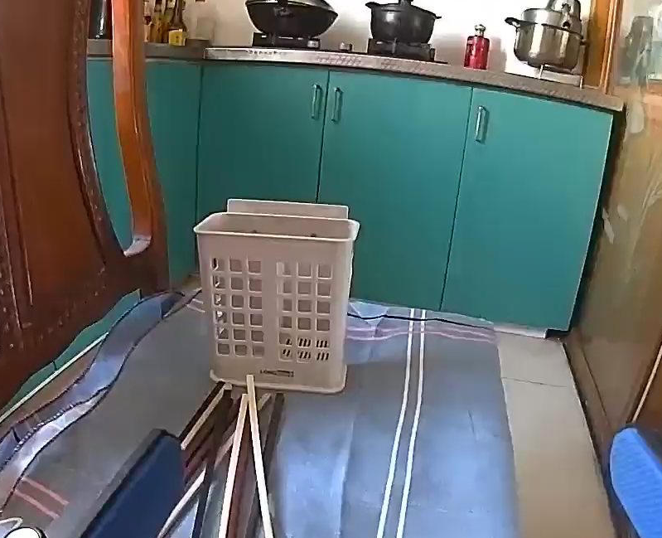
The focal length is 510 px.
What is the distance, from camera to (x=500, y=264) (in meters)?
1.466

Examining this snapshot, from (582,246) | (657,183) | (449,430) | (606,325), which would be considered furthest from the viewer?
(582,246)

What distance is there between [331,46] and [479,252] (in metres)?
0.964

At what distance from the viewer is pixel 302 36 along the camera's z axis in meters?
1.570

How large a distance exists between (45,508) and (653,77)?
141.3cm

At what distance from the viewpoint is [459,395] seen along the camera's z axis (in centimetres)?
45.8

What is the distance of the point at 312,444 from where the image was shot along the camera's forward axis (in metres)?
0.403

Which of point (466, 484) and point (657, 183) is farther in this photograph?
point (657, 183)

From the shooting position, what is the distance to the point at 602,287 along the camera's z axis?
4.116 feet

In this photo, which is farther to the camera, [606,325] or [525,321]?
[525,321]

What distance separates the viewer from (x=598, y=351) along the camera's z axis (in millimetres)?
1195

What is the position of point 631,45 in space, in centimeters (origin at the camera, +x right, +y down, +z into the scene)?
(87.1, -68.7, 122.1)

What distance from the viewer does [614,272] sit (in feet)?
3.874

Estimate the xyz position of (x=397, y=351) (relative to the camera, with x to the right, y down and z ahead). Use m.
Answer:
(0.070, 0.088, 0.537)

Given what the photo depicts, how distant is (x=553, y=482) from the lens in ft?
3.094

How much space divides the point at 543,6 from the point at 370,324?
1.613 m

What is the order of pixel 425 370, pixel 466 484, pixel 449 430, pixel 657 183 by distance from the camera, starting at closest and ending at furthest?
pixel 466 484
pixel 449 430
pixel 425 370
pixel 657 183

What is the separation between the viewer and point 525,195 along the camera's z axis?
1.379 m

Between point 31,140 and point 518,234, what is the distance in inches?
52.05

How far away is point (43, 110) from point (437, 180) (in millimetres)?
1191

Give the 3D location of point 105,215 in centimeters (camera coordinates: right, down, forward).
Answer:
(-23.3, -5.5, 48.6)

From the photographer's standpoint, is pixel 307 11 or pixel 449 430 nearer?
pixel 449 430

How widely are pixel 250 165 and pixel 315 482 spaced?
1.302 metres
